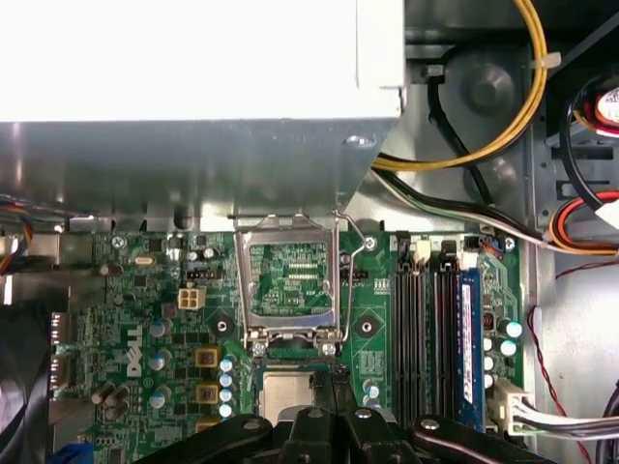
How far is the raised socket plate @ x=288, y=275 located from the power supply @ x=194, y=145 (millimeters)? about 131 mm
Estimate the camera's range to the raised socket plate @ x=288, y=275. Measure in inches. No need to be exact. about 8 in
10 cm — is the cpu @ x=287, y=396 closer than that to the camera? no
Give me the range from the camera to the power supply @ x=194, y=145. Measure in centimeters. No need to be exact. about 8 cm
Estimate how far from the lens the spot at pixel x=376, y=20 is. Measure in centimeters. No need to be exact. about 6 cm
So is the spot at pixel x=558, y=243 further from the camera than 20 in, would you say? no
